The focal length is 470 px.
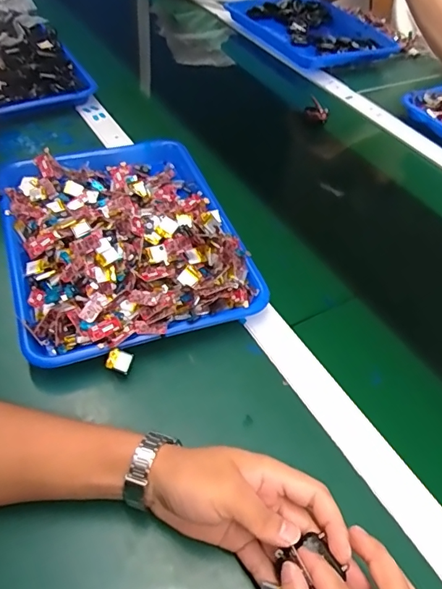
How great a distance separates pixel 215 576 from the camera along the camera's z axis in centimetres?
33.6

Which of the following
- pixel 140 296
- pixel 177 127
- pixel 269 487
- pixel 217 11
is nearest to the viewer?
pixel 269 487

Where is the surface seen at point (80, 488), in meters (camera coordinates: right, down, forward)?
(-0.102, 0.141, 0.338)

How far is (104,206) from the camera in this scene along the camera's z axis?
0.557 metres

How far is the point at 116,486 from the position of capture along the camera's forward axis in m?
0.335

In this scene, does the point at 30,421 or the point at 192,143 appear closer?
the point at 30,421

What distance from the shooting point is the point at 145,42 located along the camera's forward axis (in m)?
1.383

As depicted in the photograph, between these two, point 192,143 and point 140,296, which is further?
point 192,143

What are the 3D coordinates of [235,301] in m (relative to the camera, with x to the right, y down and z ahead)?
(0.014, 0.008, 0.473)

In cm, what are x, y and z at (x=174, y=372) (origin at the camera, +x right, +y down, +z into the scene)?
(-4.5, 7.5, 45.4)

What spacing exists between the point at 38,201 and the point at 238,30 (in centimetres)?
71.5

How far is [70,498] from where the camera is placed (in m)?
0.346

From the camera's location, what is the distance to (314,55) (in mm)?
908

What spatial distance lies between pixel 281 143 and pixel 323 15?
0.529 metres

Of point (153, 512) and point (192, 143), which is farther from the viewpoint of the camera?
point (192, 143)

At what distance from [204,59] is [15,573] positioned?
1.265m

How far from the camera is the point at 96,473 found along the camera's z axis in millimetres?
333

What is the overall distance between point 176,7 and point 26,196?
2.614 feet

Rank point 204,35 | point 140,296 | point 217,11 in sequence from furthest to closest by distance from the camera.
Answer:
point 204,35 > point 217,11 > point 140,296

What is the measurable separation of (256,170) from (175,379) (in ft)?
4.339

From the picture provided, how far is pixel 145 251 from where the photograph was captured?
0.492 m

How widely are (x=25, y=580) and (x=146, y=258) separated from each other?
299mm

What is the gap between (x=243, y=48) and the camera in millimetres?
1095
